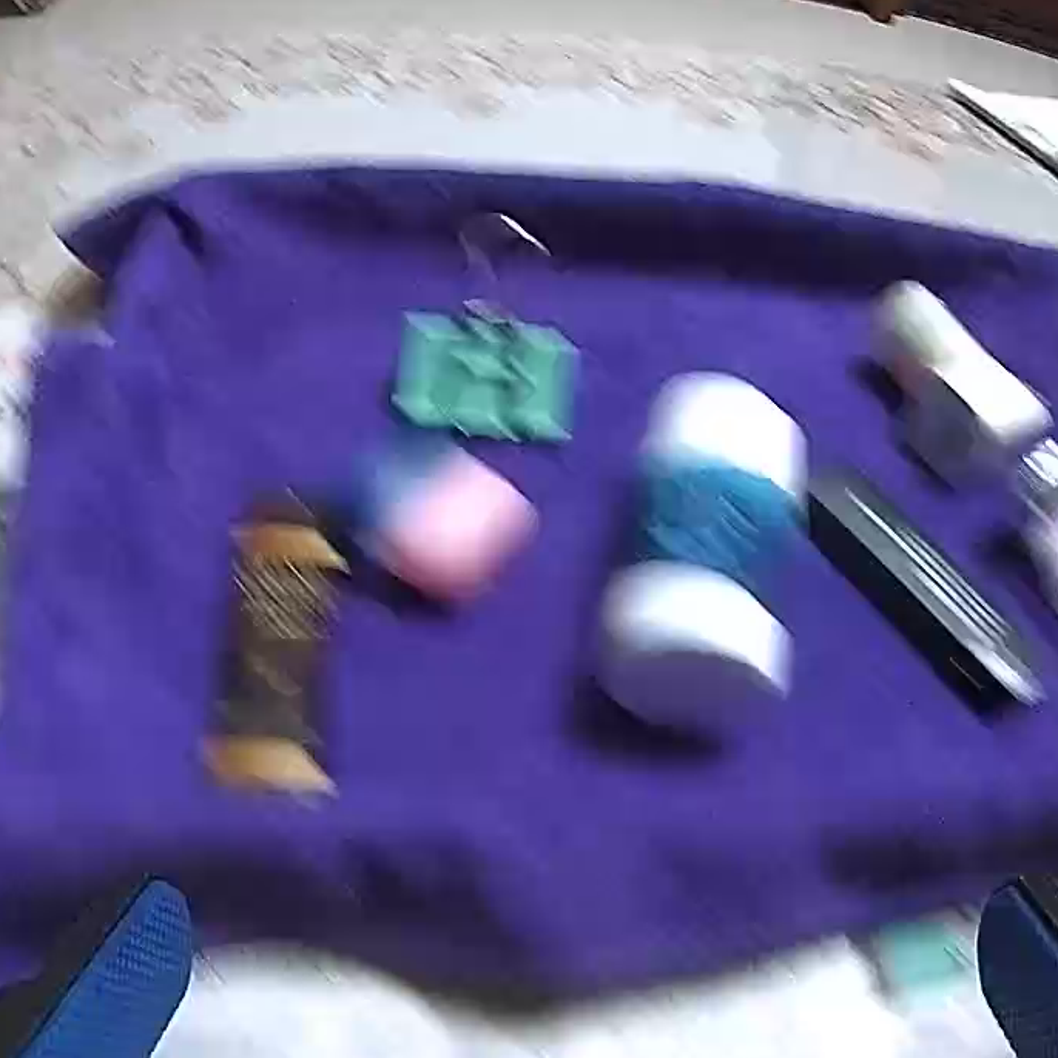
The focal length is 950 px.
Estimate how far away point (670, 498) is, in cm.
19.9
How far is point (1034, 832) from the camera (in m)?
0.176
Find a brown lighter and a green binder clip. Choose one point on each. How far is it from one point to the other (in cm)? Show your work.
Brown lighter: pixel (276, 645), depth ≈ 18.7 cm
Green binder clip: pixel (485, 375), depth ≈ 23.9 cm
Difference across the image ≈ 7.8 cm
Depth difference = 23.9 − 18.7 = 5.2 cm
Distance = √(difference across the image² + depth difference²) = √(7.8² + 5.2²) = 9.4 cm
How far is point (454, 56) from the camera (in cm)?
39.9
